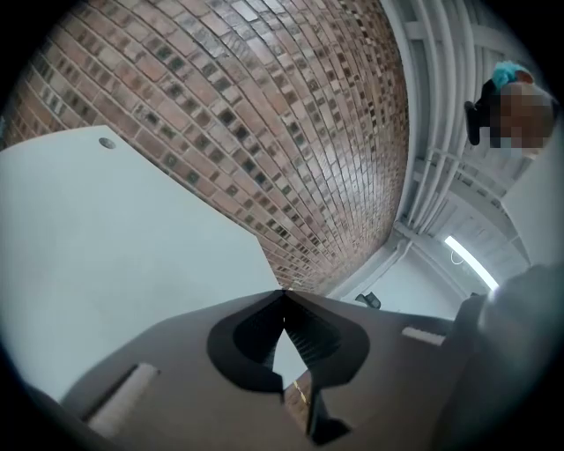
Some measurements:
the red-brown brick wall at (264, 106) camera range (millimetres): 368
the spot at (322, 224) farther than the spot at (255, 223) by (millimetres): 262
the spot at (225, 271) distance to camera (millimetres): 314
